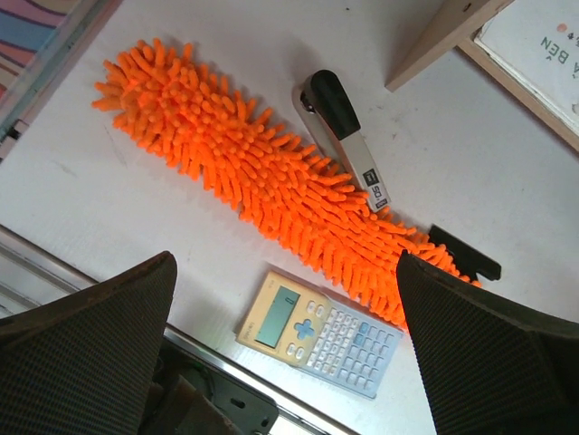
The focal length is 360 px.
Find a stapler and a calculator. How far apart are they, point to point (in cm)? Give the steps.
Stapler: pixel (322, 104), depth ≈ 31.8 cm
Calculator: pixel (300, 326), depth ≈ 35.6 cm
Difference across the image ≈ 21.1 cm
Depth difference = 35.6 - 31.8 = 3.8 cm
Total distance = sqrt(difference across the image^2 + depth difference^2) = sqrt(21.1^2 + 3.8^2) = 21.4 cm
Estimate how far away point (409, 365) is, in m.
0.395
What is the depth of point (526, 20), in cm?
26.4
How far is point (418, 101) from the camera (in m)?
0.397
